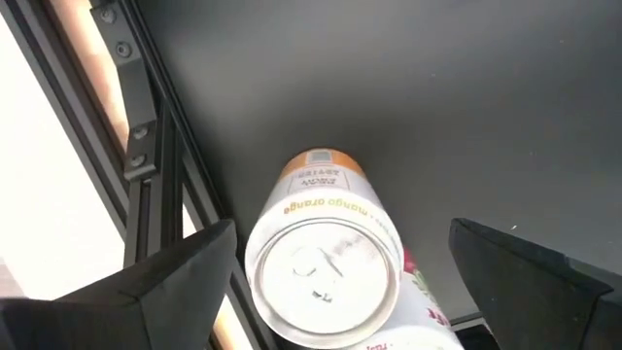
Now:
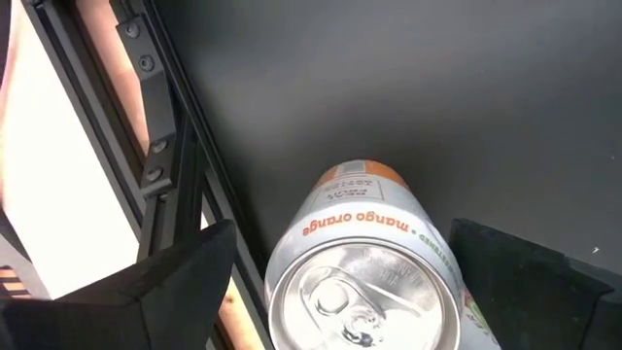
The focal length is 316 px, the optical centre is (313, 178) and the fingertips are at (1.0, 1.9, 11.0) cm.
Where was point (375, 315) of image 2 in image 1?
[336, 278]
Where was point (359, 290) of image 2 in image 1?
[325, 259]
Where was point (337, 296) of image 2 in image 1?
[308, 263]
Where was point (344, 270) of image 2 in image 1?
[316, 243]
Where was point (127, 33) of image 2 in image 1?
[103, 18]
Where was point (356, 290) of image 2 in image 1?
[323, 258]
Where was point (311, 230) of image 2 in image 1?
[291, 210]
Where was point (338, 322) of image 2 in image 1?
[307, 283]
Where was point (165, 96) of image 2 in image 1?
[145, 85]
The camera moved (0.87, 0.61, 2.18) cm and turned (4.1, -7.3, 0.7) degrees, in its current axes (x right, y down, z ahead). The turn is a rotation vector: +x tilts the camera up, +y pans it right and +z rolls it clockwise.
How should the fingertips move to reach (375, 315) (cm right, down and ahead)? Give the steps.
Same point in image 1: (336, 278)
Lens distortion: small
With the camera's turn undone = (336, 278) rotated by (-4.1, 7.3, -0.7) degrees = (380, 305)
Shift in y = 305 - 315 = -10 px
Pixels from centre = 305 - 178 = 127 px
Depth = (focal length × move down - pixels from centre × move ahead) / shift = (316 × 0.61 - 127 × 2.18) / (-10) = (192.76 - 276.86) / (-10) = -84.1 / (-10) = 8.4 cm
Right of the camera = (x - centre x) × depth / focal length = (375 - 313) × 8.4 / 316 = 1.6 cm
Down from the camera = (y - centre y) × depth / focal length = (315 - 178) × 8.4 / 316 = 3.6 cm
Offset = (right, down, depth) - fingertips = (1.6, 3.6, 8.4) - (1.0, 1.9, 11.0) = (0.6, 1.7, -2.6) cm
Would the fingertips close on that exact spot? maybe
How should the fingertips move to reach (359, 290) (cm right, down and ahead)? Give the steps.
Same point in image 1: (325, 259)
Lens distortion: small
With the camera's turn undone = (325, 259) rotated by (-4.1, 7.3, -0.7) degrees = (368, 284)
Shift in x = 368 - 359 = 9 px, too small to triangulate
Estimated depth ≈ 9.1 cm
Right of the camera = (x - centre x) × depth / focal length = (359 - 313) × 9.1 / 316 = 1.3 cm
Down from the camera = (y - centre y) × depth / focal length = (290 - 178) × 9.1 / 316 = 3.2 cm
Offset = (right, down, depth) - fingertips = (1.3, 3.2, 9.1) - (1.0, 1.9, 11.0) = (0.3, 1.3, -1.9) cm
Would the fingertips close on that exact spot? yes
